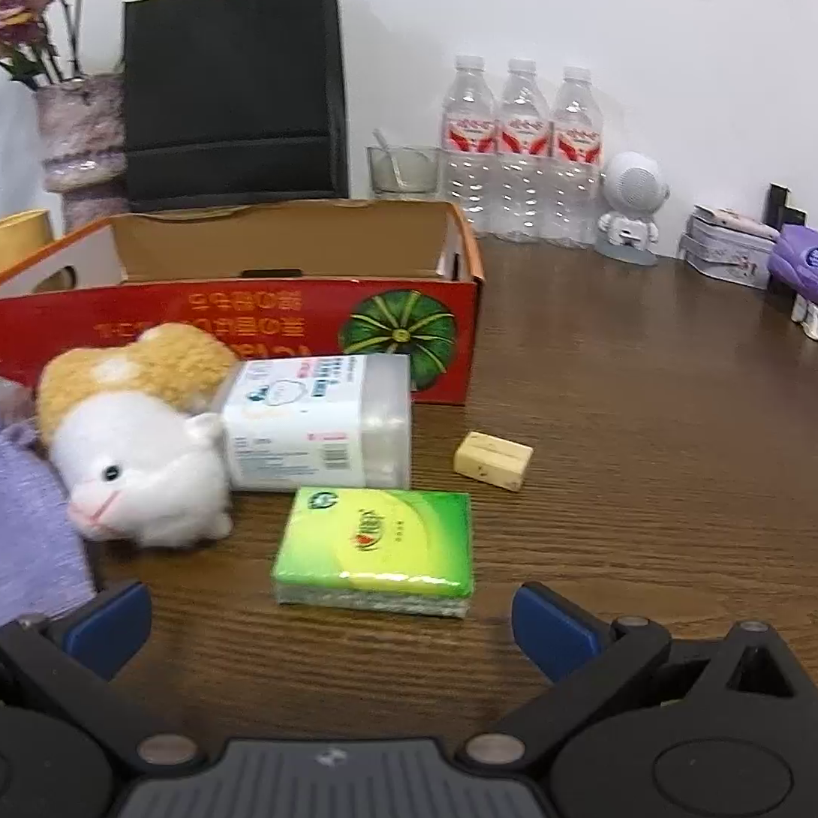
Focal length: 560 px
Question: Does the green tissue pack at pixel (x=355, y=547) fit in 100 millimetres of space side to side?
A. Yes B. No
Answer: A. Yes

